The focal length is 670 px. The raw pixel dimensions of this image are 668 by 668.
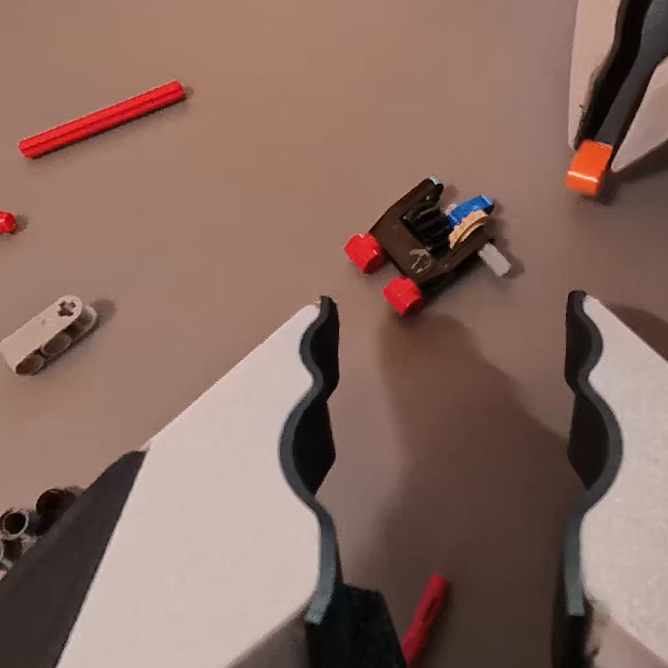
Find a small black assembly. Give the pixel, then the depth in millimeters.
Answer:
(428,245), 172 millimeters

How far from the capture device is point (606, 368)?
0.331ft

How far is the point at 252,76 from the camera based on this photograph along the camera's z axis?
0.212m

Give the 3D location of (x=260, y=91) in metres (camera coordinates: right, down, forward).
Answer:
(-0.018, -0.070, 0.210)

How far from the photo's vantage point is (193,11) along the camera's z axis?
0.225 meters

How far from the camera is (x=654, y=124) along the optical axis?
15.5 cm

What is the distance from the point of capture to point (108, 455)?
0.581ft

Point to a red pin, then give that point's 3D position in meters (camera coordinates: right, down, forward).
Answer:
[424,618], at (0.021, 0.063, 0.143)

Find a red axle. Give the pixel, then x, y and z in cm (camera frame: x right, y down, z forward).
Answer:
(102, 119), at (-6.2, -5.9, 21.0)

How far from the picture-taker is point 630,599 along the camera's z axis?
6.5 centimetres

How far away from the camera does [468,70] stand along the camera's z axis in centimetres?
20.1

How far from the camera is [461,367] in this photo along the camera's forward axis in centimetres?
16.8
